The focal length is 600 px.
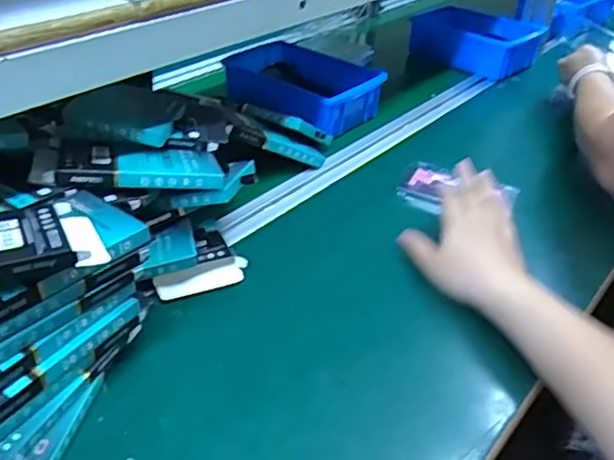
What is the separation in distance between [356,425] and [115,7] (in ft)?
1.14

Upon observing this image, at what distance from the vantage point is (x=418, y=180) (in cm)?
68.2

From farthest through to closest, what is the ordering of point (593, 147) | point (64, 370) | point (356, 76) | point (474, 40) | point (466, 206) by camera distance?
1. point (474, 40)
2. point (356, 76)
3. point (593, 147)
4. point (466, 206)
5. point (64, 370)

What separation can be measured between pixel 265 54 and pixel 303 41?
0.444 ft

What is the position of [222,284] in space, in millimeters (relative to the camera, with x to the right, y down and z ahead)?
(-75, 48, 530)

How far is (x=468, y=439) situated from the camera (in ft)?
1.41

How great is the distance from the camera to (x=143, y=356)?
456mm

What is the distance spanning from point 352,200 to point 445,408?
29.6cm

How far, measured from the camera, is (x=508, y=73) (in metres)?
0.95

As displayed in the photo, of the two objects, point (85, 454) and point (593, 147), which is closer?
point (85, 454)

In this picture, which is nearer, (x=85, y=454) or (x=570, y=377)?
(x=85, y=454)

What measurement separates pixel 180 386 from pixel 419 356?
188 millimetres

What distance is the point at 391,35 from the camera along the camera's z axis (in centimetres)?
106.9

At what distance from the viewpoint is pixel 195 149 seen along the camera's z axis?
55.0cm

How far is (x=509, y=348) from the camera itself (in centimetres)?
47.8

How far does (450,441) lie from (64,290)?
0.932ft

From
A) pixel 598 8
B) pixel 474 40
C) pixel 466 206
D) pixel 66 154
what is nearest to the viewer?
pixel 66 154

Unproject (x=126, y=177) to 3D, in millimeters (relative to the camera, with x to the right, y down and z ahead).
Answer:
(-145, -42, 480)

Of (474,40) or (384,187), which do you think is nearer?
(384,187)

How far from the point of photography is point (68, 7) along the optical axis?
1.378ft

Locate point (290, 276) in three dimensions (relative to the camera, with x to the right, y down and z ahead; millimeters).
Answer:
(-15, 43, 547)

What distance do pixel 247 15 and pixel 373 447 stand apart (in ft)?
1.28

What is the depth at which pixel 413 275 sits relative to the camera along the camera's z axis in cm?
55.1
